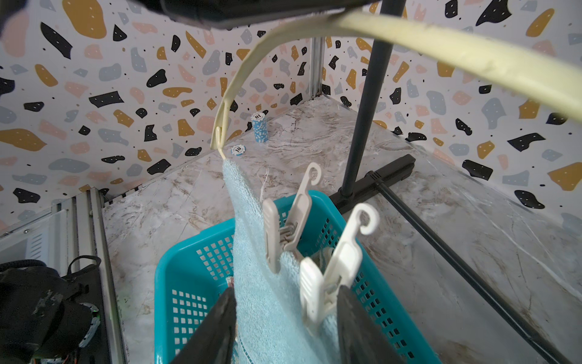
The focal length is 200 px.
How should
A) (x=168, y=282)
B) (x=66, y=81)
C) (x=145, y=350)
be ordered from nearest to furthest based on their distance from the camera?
(x=168, y=282), (x=145, y=350), (x=66, y=81)

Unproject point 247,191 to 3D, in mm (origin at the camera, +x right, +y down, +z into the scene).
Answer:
(-30, 7, 151)

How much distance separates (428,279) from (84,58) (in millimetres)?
720

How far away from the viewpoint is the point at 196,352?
0.200 ft

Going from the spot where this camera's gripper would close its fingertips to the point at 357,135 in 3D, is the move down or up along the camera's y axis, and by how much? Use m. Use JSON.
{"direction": "up", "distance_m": 0.114}

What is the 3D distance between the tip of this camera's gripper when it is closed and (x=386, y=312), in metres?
0.206

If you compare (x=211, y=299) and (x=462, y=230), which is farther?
(x=462, y=230)

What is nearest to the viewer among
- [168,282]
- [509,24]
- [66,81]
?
[168,282]

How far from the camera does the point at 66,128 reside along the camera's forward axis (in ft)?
1.370

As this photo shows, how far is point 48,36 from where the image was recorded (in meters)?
0.345

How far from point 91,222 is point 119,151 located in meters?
0.162

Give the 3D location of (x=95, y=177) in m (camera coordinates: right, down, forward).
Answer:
(-0.467, -0.008, 0.496)

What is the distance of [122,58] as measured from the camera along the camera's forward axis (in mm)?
414

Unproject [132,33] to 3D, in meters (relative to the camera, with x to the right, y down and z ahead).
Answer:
(-0.307, -0.272, 0.404)

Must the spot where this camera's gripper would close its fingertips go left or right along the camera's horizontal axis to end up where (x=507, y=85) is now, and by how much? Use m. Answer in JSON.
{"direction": "right", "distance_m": 0.052}

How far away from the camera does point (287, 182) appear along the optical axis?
484 mm

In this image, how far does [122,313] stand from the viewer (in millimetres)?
333

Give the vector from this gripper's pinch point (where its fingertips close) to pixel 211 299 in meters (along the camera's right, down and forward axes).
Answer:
(-0.123, 0.129, 0.236)

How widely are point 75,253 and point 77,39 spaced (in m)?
0.376

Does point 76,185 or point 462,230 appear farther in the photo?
point 76,185

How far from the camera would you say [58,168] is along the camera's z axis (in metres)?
0.446

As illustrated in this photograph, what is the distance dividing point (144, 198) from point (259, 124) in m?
0.323

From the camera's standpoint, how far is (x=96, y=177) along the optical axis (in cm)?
49.8

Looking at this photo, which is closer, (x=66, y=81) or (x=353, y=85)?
(x=66, y=81)

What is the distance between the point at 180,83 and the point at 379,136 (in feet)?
1.756

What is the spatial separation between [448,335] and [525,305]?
137 millimetres

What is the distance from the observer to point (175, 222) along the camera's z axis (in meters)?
0.431
